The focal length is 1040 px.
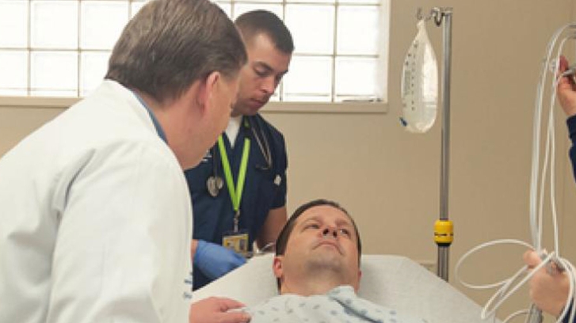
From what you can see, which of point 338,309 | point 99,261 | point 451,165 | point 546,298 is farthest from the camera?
point 451,165

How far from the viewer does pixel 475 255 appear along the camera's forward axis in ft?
14.2

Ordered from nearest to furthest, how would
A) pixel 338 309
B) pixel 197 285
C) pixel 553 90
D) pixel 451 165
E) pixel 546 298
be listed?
pixel 546 298 < pixel 553 90 < pixel 338 309 < pixel 197 285 < pixel 451 165

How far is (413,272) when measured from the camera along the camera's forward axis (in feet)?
9.69

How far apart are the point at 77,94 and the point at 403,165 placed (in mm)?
1450

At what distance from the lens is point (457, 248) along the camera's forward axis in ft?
14.3

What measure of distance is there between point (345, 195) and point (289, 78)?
1.99 ft

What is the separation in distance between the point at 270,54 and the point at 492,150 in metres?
1.50

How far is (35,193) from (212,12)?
16.0 inches

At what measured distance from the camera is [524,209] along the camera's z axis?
14.2ft

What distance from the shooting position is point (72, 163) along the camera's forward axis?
1.40 meters

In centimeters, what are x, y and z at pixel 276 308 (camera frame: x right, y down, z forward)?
(-3, 37, 259)

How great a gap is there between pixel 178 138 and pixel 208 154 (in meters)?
1.66

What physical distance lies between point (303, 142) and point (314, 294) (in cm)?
159

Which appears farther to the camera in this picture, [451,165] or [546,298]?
[451,165]

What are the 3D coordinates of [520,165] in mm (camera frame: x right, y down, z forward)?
(966, 15, 4340)

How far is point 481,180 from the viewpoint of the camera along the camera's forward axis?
4.34 metres

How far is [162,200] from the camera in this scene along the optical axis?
4.60ft

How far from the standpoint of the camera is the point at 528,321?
203 centimetres

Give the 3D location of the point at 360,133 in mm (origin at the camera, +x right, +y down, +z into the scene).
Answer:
(303, -117, 4325)

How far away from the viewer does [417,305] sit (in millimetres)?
2847

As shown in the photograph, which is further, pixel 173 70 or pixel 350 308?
pixel 350 308
